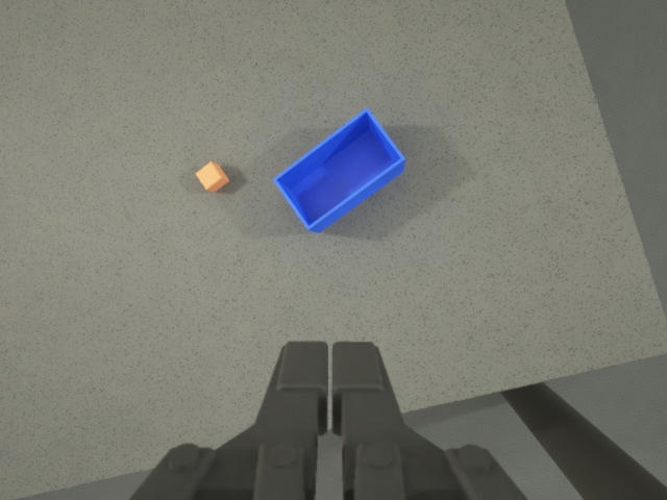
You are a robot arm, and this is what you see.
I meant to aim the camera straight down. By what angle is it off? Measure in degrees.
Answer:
8°
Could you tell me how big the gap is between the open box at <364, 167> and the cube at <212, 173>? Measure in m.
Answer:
0.074 m
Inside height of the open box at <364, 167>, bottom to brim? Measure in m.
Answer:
0.059 m
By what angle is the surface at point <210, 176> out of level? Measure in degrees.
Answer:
1°
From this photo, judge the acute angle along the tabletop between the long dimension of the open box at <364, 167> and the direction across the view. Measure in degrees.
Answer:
35°
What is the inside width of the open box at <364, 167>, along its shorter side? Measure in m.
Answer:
0.061 m
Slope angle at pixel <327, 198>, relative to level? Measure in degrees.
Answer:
0°
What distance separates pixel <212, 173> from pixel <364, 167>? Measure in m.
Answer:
0.181 m
